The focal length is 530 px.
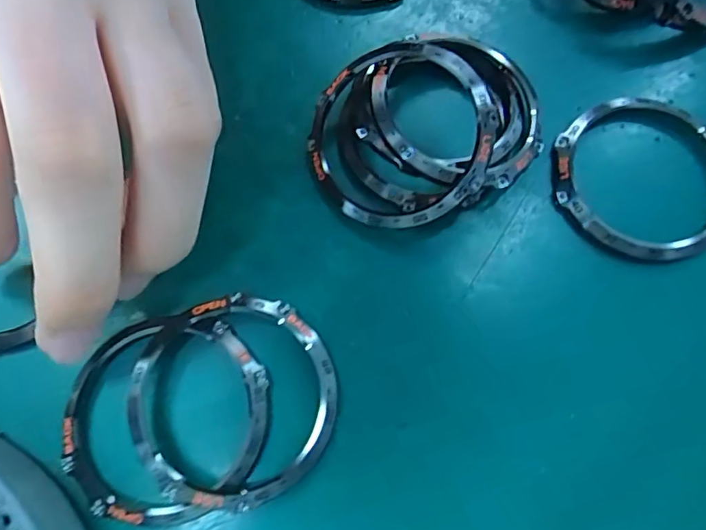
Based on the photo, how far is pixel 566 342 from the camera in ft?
0.599

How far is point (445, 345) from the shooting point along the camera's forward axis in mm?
230

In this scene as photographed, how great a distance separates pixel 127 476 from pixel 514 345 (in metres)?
0.145

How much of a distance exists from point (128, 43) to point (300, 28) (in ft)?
0.423

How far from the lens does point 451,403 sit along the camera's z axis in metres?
0.238

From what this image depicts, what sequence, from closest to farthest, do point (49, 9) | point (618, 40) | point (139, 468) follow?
1. point (49, 9)
2. point (139, 468)
3. point (618, 40)

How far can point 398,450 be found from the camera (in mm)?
249

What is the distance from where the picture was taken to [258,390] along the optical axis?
12.6 centimetres

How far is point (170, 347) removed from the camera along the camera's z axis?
12.7 cm

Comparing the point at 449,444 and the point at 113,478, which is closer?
the point at 113,478

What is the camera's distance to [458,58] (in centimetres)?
13.2

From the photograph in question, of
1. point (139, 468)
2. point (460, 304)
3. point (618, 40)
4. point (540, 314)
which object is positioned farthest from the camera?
point (460, 304)

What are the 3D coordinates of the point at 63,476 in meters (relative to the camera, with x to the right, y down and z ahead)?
(-0.067, 0.049, 0.121)

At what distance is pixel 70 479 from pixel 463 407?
0.529 feet

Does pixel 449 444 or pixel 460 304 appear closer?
pixel 460 304

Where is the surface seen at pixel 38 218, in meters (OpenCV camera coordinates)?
(-0.057, -0.008, 0.095)

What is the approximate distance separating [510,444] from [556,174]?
0.125 metres

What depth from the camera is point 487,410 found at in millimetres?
227

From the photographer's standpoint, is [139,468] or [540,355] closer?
[139,468]

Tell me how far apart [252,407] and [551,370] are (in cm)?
11.9

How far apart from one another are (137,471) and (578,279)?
0.430ft

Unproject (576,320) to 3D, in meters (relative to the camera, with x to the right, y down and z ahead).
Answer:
(0.072, 0.018, 0.173)

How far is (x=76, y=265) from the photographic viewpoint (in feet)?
0.330
